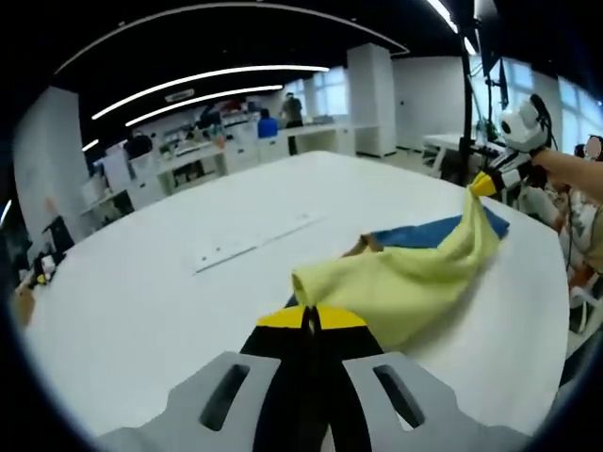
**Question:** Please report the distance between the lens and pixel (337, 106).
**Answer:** roughly 4268 mm

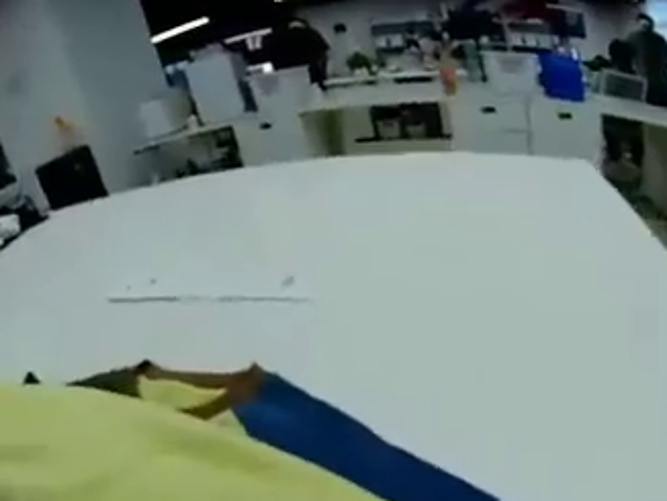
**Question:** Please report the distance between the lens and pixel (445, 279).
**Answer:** roughly 448 mm

